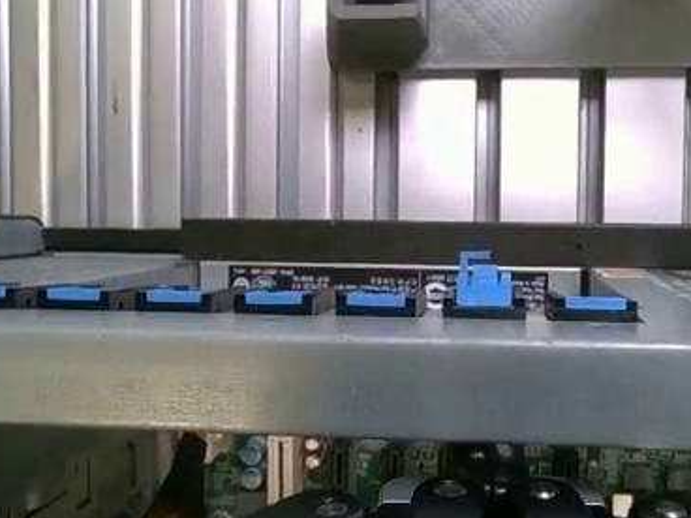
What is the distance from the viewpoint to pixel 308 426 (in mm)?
121

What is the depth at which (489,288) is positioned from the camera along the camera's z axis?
146mm

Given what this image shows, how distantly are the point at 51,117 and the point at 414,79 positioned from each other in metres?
0.150

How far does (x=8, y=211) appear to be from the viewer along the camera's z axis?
321 mm

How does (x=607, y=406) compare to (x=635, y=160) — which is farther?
(x=635, y=160)

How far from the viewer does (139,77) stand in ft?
1.007

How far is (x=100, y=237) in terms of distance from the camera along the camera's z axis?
1.015ft

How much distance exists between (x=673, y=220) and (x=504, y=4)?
0.340 feet

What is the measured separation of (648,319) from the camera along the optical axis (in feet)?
0.443

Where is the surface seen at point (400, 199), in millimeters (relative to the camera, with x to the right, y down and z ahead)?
(22, -23, 287)

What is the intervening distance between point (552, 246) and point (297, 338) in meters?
0.163

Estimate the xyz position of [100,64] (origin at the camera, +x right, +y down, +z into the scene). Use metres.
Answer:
(-0.099, -0.079, 0.310)

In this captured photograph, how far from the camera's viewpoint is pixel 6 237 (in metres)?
0.290

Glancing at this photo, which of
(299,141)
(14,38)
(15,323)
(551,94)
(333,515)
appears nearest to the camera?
(333,515)

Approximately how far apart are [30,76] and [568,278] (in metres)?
0.232

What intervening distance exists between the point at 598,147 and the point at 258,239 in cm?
13.4

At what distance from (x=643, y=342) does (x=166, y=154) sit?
234 mm

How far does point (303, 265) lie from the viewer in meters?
0.281

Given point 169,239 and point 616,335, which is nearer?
point 616,335

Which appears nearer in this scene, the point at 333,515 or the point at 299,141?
the point at 333,515

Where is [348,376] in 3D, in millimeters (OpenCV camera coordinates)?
(1, 19, 120)

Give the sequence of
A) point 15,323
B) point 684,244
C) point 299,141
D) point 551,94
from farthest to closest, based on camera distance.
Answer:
point 299,141 > point 551,94 > point 684,244 > point 15,323

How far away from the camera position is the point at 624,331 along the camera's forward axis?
0.401 feet
